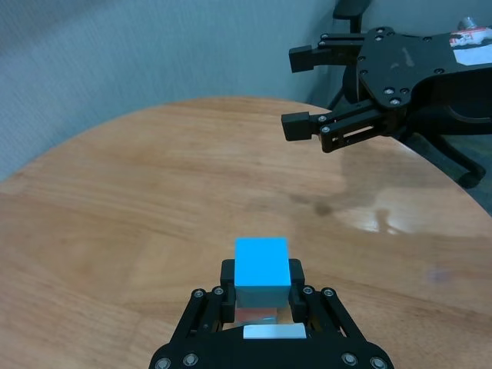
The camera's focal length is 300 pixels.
Width-wise, the blue block near column 262, row 273 comes in at three centimetres.
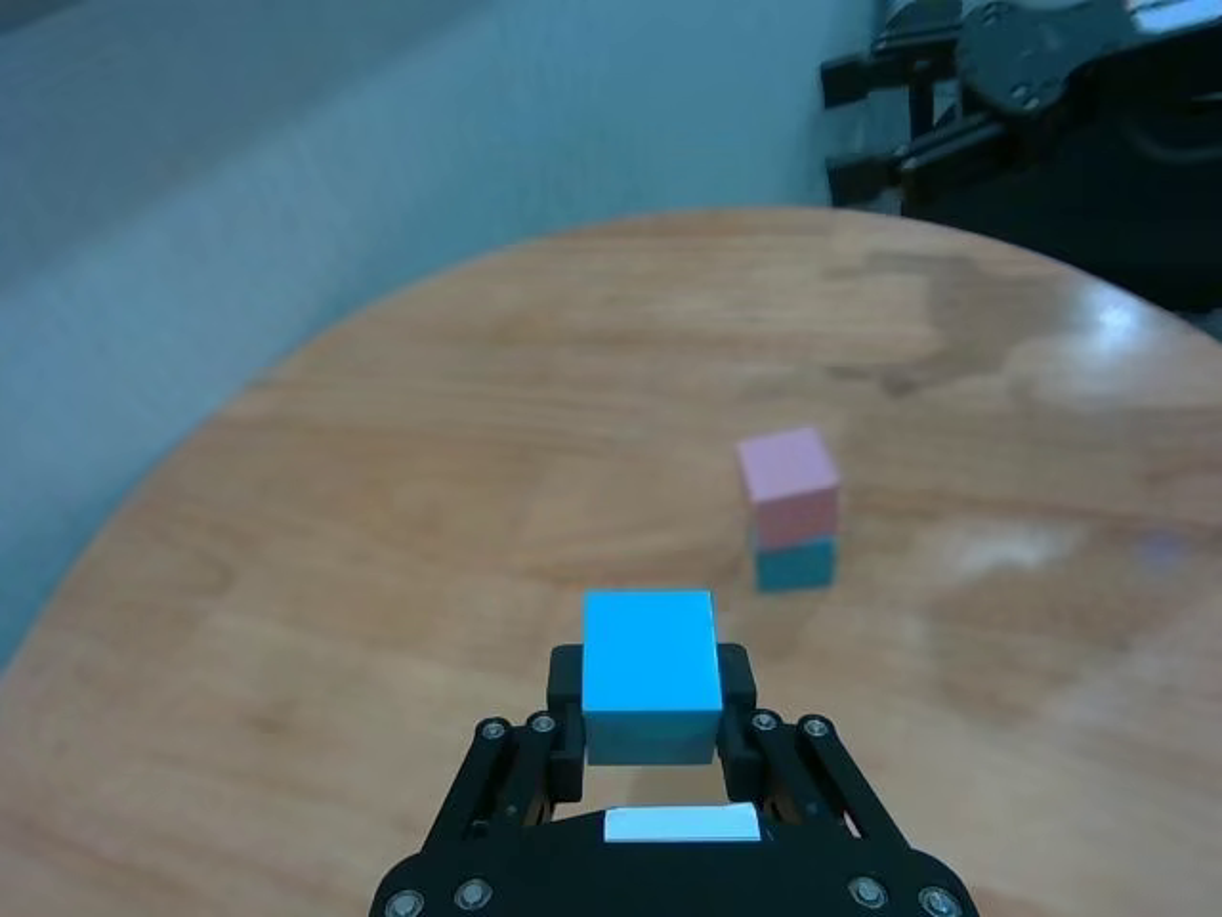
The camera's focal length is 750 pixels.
Width-wise, the pink block near column 791, row 476 comes in at three centimetres.
